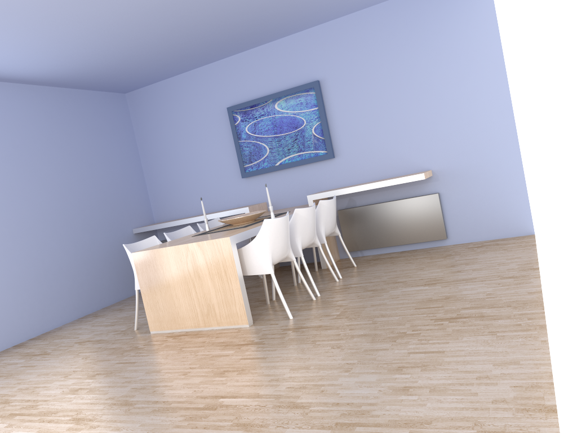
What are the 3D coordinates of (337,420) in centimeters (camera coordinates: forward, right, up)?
(214, 21, -87)

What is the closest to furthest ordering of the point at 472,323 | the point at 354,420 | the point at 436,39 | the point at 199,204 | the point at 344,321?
1. the point at 354,420
2. the point at 472,323
3. the point at 344,321
4. the point at 436,39
5. the point at 199,204

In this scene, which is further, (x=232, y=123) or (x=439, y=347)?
(x=232, y=123)

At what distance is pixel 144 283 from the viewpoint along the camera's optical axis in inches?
168

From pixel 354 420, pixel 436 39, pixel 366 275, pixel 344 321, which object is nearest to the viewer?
pixel 354 420

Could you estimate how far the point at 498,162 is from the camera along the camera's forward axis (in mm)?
5103

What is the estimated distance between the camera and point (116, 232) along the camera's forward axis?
6433mm

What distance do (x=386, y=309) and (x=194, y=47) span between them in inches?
143

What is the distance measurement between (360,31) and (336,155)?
4.53 feet

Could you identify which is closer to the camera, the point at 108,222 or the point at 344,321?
the point at 344,321

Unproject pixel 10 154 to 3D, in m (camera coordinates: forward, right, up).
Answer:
(5.27, -2.93, 0.66)

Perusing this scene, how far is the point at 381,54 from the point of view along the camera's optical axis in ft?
17.8

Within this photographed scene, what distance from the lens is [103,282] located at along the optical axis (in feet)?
20.0

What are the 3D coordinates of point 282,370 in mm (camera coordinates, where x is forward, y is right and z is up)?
(2835, -34, -874)

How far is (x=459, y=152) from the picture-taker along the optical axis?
17.2 ft

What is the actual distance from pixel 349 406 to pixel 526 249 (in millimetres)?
2980

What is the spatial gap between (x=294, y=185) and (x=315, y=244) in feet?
4.78

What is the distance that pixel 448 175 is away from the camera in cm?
533

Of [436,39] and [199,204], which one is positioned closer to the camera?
[436,39]

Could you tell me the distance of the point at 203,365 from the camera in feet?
10.5

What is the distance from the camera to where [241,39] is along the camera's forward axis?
5585mm

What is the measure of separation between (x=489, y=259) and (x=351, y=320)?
65.9 inches

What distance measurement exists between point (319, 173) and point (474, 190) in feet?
5.75
